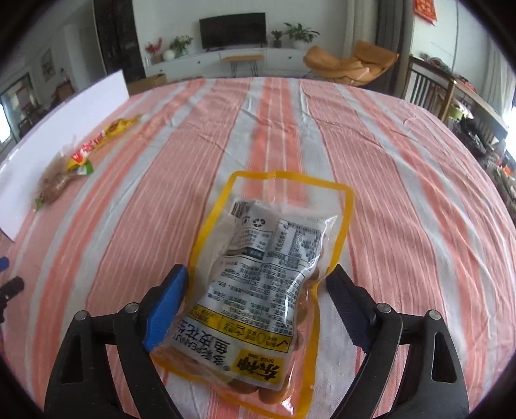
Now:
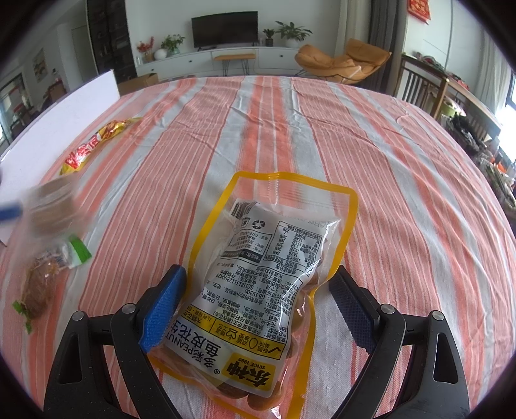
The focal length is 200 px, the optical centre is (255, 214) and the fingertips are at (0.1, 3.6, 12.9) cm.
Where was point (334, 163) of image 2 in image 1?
[342, 165]
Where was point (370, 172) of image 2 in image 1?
[377, 174]
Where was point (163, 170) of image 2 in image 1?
[173, 170]
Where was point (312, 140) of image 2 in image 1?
[321, 142]
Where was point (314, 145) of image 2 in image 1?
[322, 147]
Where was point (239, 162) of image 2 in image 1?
[249, 162]
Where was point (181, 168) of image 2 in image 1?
[191, 168]
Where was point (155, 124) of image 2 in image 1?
[165, 125]
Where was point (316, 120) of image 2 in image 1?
[324, 122]
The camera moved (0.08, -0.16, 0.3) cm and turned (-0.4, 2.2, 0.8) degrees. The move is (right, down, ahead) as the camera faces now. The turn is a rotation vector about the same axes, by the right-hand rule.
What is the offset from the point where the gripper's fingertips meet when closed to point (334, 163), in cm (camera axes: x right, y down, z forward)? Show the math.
Match in image 1: (342, 165)
Lens distortion: small
With the camera's turn undone = (342, 165) rotated by (0.4, -2.2, -0.8) degrees = (332, 163)
Shift in x = 332 - 334 = -2 px, too small to triangulate
Estimated depth: about 18.6 cm
Right of the camera: about 8.0 cm
Down from the camera: about -5.1 cm
Offset = (right, down, depth) - fingertips = (8.0, -5.1, 18.6) - (0.1, 3.6, 12.9) = (7.9, -8.7, 5.7) cm
Would closing now pinch that exact spot? no
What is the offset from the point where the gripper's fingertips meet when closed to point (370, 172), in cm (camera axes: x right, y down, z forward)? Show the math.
Match in image 1: (377, 174)
Lens distortion: too large to triangulate
Estimated depth: about 18.0 cm
Right of the camera: about 11.9 cm
Down from the camera: about -4.3 cm
Offset = (right, down, depth) - fingertips = (11.9, -4.3, 18.0) - (0.1, 3.6, 12.9) = (11.8, -7.9, 5.1) cm
Would closing now pinch that exact spot? no
